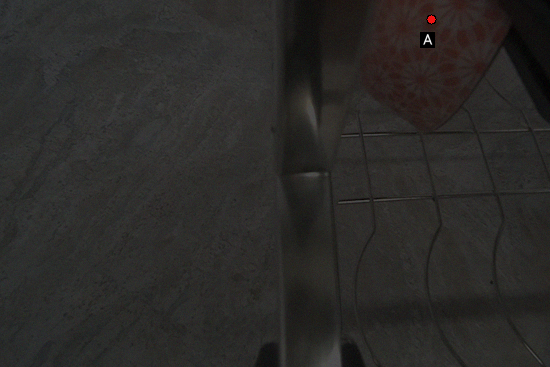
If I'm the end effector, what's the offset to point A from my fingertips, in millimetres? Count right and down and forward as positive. [35, -67, 56]
